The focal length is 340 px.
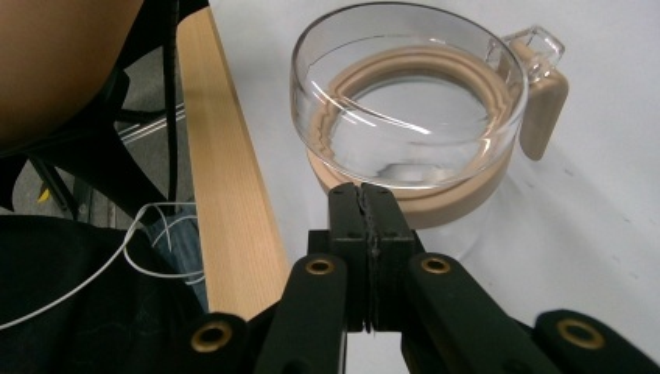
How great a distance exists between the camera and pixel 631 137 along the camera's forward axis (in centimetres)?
19.6

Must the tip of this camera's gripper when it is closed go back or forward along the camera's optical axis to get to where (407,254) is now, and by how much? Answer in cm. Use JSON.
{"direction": "back", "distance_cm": 3.7}

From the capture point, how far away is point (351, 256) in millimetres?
78

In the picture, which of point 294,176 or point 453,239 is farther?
point 294,176

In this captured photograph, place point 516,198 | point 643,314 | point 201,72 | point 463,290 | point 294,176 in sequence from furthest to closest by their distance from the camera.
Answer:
point 201,72
point 294,176
point 516,198
point 643,314
point 463,290

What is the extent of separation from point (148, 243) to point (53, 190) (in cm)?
119.8

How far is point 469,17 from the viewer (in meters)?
0.27

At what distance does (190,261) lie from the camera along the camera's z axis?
0.975 ft

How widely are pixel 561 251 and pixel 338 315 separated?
17.2 centimetres

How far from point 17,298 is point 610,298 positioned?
0.36m

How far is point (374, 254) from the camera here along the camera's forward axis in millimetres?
77

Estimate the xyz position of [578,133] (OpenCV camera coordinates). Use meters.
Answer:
(0.153, -0.033, 0.205)

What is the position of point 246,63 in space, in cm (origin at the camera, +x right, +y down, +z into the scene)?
(-7.8, -11.8, 32.0)

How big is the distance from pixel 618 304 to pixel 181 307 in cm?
28.2

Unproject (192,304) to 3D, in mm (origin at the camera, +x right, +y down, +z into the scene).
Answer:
(-111, 95, 273)

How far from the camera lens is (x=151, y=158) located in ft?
4.10

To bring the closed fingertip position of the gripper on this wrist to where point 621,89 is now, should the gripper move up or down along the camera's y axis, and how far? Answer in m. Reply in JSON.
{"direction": "up", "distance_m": 0.070}

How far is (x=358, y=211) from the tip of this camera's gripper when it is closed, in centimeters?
2.1

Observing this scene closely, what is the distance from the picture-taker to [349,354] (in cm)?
18.3

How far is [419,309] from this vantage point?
2.48 inches

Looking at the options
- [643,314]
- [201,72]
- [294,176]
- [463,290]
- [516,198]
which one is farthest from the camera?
[201,72]

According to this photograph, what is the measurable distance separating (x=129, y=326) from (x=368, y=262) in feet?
0.82

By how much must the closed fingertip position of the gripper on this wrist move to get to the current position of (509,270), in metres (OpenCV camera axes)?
(0.088, 0.036, 0.068)

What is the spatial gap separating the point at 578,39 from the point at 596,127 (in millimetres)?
76

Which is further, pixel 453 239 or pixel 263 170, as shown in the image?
pixel 263 170

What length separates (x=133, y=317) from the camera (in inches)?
10.04

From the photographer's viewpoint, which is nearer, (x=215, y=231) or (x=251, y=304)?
(x=251, y=304)
